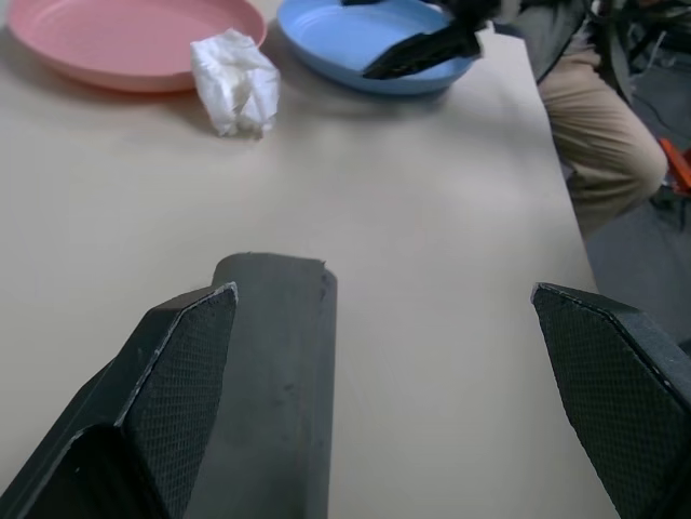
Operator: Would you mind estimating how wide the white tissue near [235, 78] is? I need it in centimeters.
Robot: 6
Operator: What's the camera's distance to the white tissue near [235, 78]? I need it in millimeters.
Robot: 297
